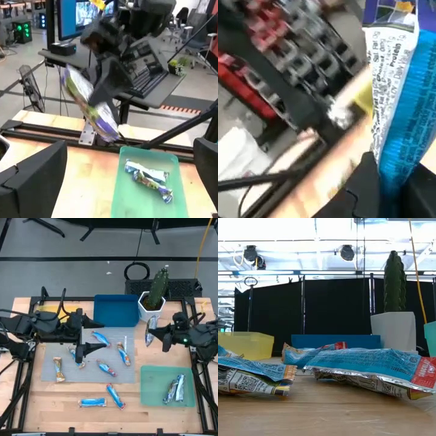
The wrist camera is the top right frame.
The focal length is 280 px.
Of the bar at (423, 56) and pixel (318, 66), the camera is closer to the bar at (423, 56).
The camera's distance to pixel (408, 51) comes out to 7 cm.
The camera sees pixel (263, 161) at a depth of 210 cm.
